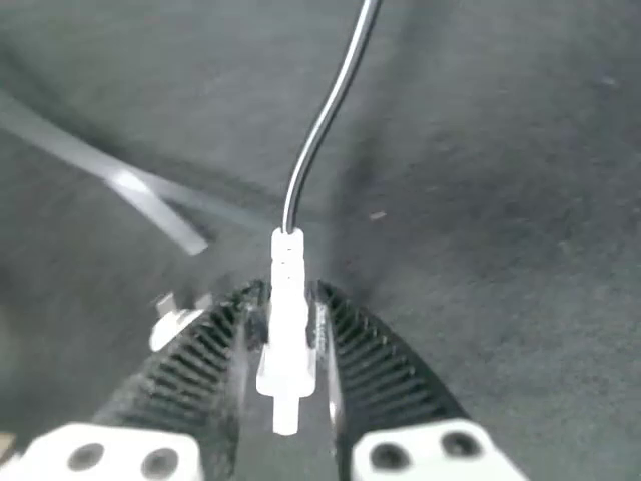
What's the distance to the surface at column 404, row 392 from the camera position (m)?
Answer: Approximately 0.090 m.
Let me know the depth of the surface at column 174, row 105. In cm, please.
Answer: Roughly 12.7 cm from the viewpoint.
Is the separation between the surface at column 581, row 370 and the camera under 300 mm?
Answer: yes
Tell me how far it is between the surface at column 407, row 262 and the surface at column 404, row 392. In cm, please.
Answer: They're about 6.3 cm apart.
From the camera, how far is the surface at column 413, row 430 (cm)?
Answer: It's 7.9 cm away.
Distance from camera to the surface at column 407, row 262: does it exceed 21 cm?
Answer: no
